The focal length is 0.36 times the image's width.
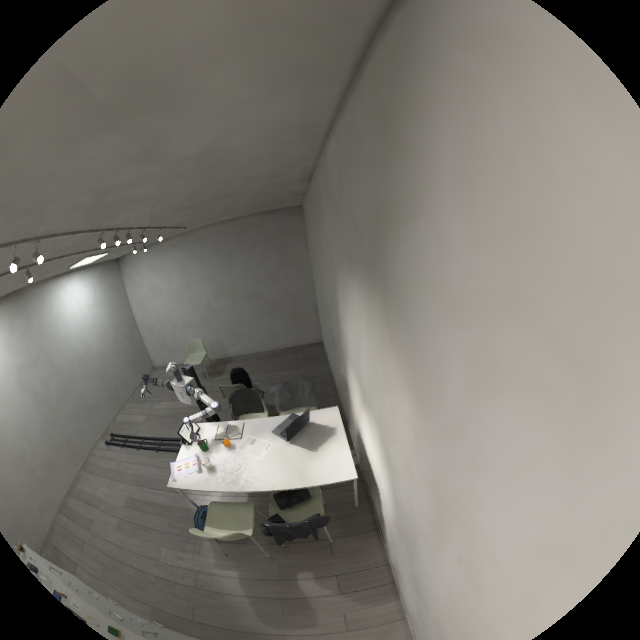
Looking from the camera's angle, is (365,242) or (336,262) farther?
(336,262)

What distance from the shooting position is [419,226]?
1.561 feet

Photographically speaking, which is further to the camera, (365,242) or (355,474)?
(355,474)

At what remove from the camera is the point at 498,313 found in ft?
0.94

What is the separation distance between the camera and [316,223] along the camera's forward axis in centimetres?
243.8

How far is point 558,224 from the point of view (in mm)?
145

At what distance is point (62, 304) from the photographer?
214.7 cm

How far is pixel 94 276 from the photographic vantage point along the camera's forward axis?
118.60 inches

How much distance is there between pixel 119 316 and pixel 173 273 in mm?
1664

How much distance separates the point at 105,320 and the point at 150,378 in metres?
2.80

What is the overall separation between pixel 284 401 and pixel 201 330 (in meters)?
3.16

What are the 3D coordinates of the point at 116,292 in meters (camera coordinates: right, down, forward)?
(-4.531, -0.612, 3.721)

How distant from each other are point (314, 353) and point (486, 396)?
436.3 cm

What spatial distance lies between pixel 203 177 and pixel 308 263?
3216 millimetres

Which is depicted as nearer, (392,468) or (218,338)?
(392,468)

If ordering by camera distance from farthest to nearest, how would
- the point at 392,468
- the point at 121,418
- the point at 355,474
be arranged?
the point at 121,418 > the point at 355,474 > the point at 392,468

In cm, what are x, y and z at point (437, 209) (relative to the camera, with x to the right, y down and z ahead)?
(23.7, -22.3, 38.8)

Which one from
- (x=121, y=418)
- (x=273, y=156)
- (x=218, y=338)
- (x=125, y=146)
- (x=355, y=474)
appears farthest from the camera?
(x=218, y=338)

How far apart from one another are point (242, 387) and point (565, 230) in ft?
9.90

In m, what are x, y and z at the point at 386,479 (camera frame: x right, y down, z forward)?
(0.399, 0.957, 1.119)

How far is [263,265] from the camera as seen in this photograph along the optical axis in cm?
436.8

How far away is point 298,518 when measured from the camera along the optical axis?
1.33 m

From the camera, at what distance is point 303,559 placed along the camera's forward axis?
121.3cm
